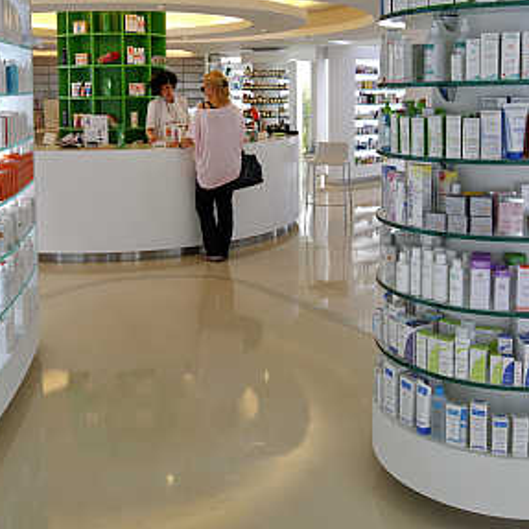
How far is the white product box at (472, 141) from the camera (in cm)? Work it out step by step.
Edge pixels: (471, 117), (471, 159)
Real span ≈ 16.7 cm
Apparent span = 159 - 117 = 42 px
Focal length ≈ 730 px
Depth = focal length * real span / apparent span = 730 * 16.7 / 42 = 290.3 cm
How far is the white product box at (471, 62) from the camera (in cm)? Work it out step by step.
Edge pixels: (472, 38), (472, 80)
Real span ≈ 16.6 cm
Apparent span = 80 - 38 = 42 px
Depth = focal length * real span / apparent span = 730 * 16.6 / 42 = 288.5 cm
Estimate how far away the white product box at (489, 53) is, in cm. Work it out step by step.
Edge pixels: (489, 32), (489, 80)
Real span ≈ 18.6 cm
Apparent span = 80 - 32 = 48 px
Depth = focal length * real span / apparent span = 730 * 18.6 / 48 = 282.9 cm
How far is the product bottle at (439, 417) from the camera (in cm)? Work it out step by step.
Edge pixels: (439, 385), (437, 437)
Real span ≈ 22.1 cm
Apparent span = sqrt((439 - 437)^2 + (437 - 385)^2) = 52 px
Depth = focal length * real span / apparent span = 730 * 22.1 / 52 = 310.3 cm
